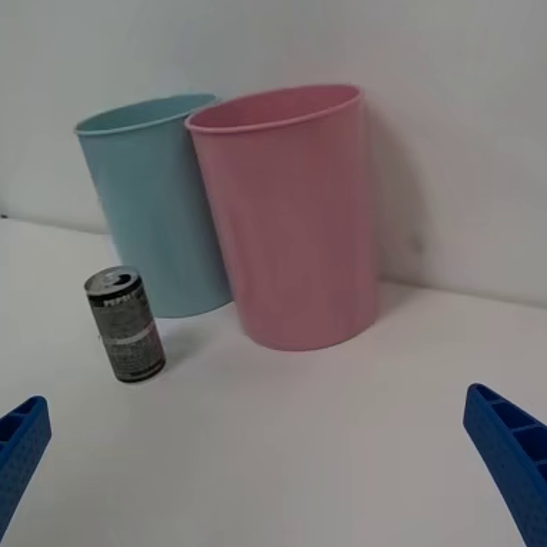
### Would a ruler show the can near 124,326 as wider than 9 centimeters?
nope

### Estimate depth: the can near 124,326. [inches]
20.2

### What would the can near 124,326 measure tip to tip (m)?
0.112

